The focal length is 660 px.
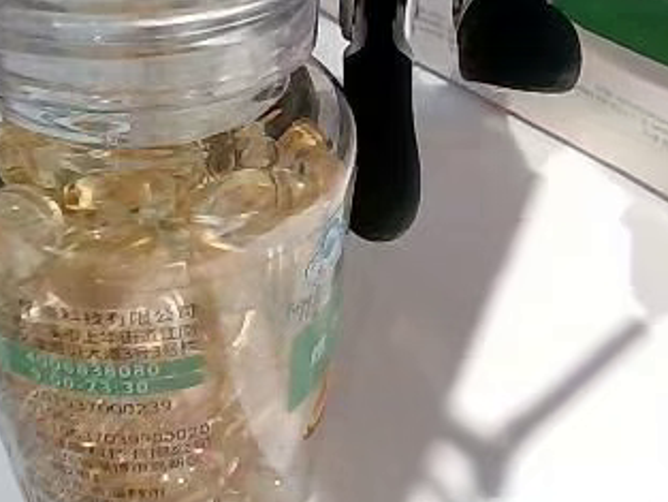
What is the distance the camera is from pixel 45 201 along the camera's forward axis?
0.244ft

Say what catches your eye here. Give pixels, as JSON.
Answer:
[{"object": "bottle", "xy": [141, 310]}]

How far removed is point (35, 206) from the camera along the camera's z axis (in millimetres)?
74

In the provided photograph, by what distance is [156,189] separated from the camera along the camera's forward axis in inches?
2.95

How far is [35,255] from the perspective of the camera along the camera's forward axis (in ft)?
0.245
